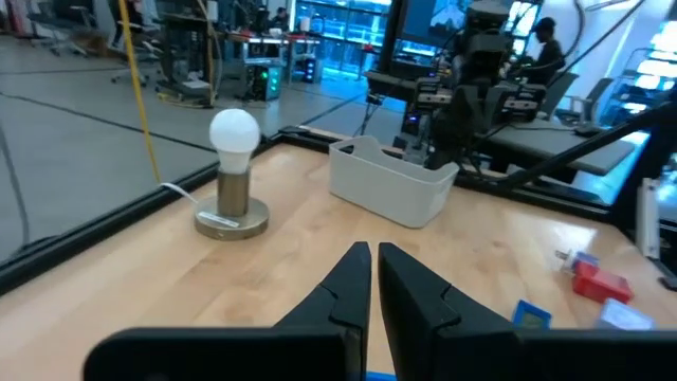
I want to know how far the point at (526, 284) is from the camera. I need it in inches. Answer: About 17.8 in.
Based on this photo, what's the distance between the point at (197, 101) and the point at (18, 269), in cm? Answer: About 446.3 cm.
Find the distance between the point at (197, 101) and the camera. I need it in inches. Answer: About 170.0 in.
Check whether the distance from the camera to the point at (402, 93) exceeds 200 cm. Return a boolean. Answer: False
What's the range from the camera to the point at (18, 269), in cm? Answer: About 31.3 cm.
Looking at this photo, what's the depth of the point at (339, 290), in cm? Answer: About 7.2 cm.
